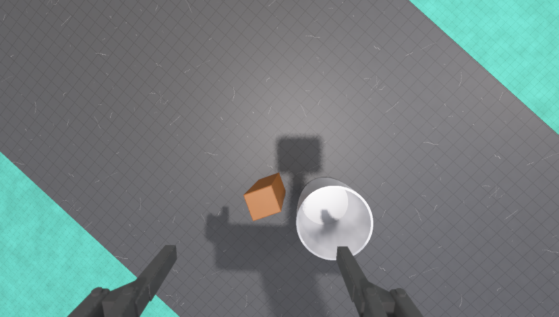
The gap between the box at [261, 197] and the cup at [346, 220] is 1.6 centimetres.
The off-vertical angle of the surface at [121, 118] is 90°.
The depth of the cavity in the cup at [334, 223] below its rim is 8.6 centimetres.
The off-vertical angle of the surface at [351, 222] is 4°.
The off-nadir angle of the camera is 6°.
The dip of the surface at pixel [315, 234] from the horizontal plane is 87°.
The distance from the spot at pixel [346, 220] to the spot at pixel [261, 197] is 13.3 centimetres.
